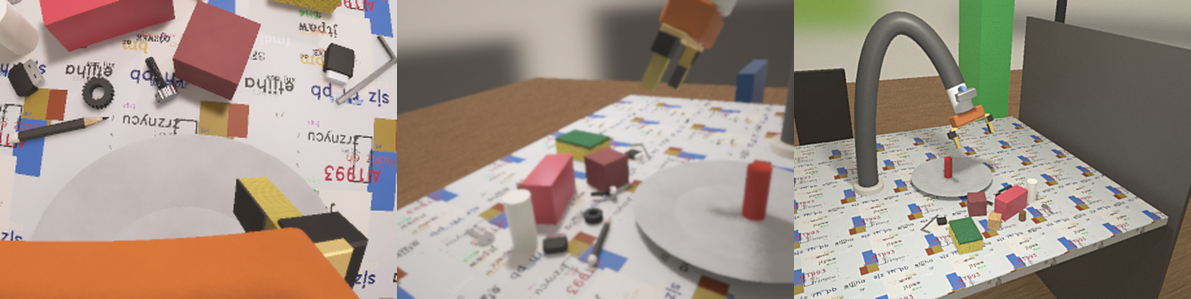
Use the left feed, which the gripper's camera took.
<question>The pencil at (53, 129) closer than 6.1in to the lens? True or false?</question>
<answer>false</answer>
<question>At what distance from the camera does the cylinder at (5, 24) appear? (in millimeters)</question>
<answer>It's roughly 255mm from the lens.</answer>
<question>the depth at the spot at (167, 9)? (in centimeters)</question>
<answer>I'd estimate 29.8cm.</answer>
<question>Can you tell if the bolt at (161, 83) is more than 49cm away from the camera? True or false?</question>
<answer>false</answer>
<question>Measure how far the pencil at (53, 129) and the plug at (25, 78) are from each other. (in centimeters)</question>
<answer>It comes to 5.4cm.</answer>
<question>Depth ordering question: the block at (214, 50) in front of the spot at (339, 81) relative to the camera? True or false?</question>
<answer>true</answer>
